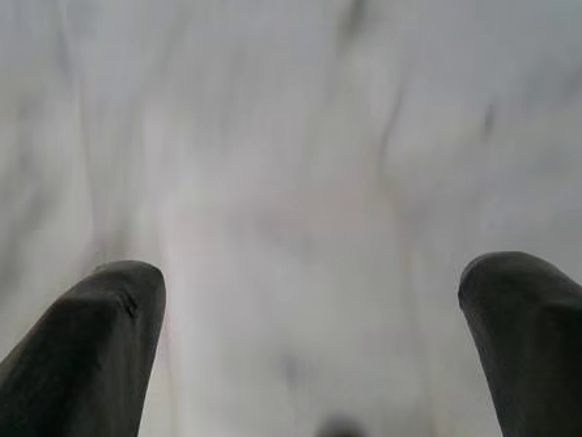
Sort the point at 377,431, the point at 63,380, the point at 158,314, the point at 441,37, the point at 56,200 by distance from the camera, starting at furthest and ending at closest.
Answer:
the point at 441,37, the point at 56,200, the point at 377,431, the point at 158,314, the point at 63,380

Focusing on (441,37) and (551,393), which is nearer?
(551,393)

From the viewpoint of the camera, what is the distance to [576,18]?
2.929 ft

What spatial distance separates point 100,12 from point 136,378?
2.900ft

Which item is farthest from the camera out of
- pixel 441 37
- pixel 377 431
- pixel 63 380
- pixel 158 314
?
pixel 441 37

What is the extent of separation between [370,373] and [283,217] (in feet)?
0.758

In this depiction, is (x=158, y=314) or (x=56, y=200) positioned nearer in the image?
(x=158, y=314)

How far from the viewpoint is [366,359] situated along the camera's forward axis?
2.179 ft

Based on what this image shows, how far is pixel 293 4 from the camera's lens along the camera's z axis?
828 millimetres

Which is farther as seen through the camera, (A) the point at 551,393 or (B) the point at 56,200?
(B) the point at 56,200

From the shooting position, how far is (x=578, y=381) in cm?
6.6

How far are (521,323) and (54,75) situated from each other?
0.874 metres

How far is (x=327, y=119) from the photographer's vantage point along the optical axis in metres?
0.755

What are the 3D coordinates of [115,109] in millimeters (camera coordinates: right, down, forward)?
(-258, -160, 782)

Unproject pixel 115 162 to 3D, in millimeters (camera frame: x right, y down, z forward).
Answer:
(-249, -78, 750)

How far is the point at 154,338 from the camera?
0.321ft

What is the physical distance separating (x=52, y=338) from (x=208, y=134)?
0.704 m

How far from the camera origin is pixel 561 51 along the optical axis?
881mm

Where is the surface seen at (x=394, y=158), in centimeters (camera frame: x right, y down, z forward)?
(14.2, -8.1, 74.2)

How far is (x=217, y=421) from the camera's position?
25.62 inches

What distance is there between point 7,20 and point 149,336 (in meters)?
0.947

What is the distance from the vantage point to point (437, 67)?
827 mm

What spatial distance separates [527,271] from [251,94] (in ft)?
2.337
